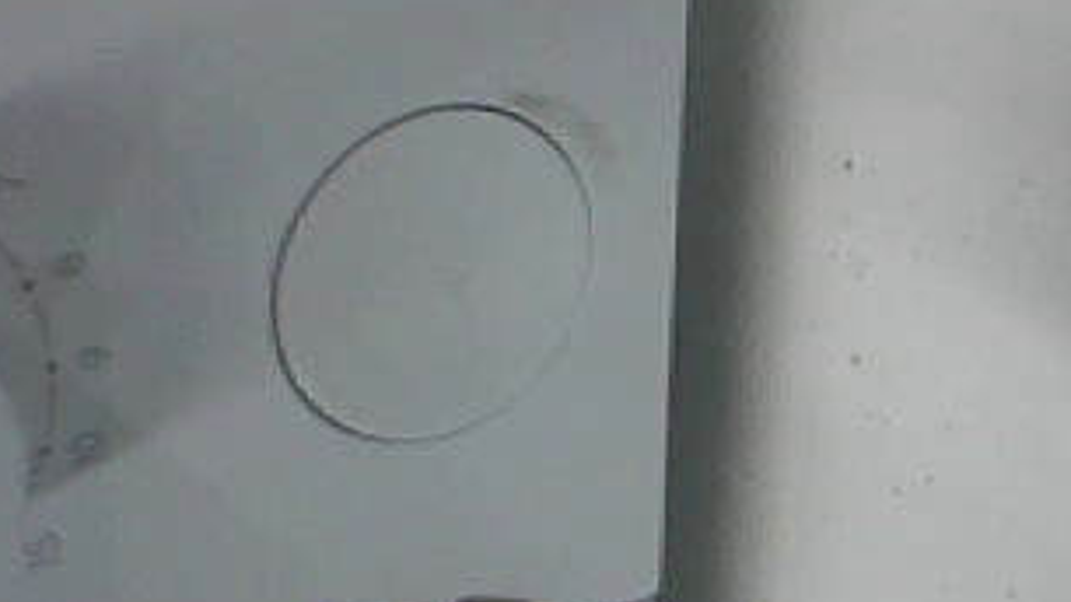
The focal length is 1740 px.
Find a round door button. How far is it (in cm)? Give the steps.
Pixel: (435, 271)
Endpoints: (302, 404), (562, 144)
Size in pixels = √((562 - 302)² + (404 - 144)²) = 368 px
Actual size ≈ 3.6 cm
Depth = focal length × actual size / size in pixels = 1740 × 3.6 / 368 = 17.0 cm
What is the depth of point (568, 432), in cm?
18.7
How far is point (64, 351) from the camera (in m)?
0.16
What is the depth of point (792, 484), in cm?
19.7
